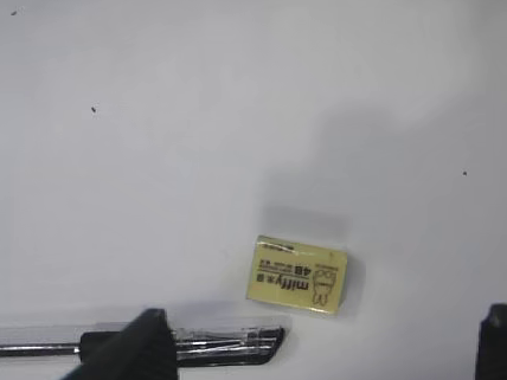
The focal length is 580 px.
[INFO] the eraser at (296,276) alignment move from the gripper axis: Left by 0.009 metres / down by 0.032 metres
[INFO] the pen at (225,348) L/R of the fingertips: Left
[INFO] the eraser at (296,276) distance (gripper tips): 0.078 metres
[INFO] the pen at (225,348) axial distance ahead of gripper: 0.063 metres
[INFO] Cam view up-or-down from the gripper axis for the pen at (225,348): Down
